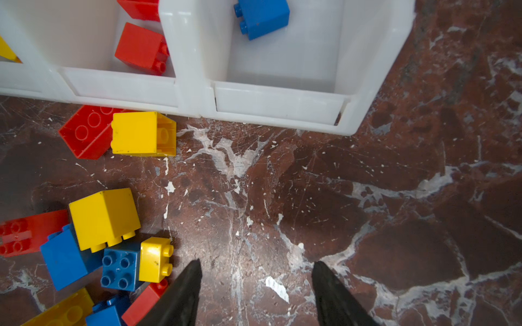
How much more forward travel do the fingers need to be level with the blue brick @ (120,260) in metres? Tell me briefly.
0.042 metres.
Relative move from jaws to the red lego @ (142,50) in metres? Reply in plain English.
0.104 metres to the left, 0.100 metres up and 0.128 metres forward, gripper frame.
The blue lego @ (69,263) — left of the gripper or not?
Yes
Tell me the distance between the camera and the blue lego @ (69,263). Answer in metres. Answer in a sentence.
The depth is 0.152 metres.
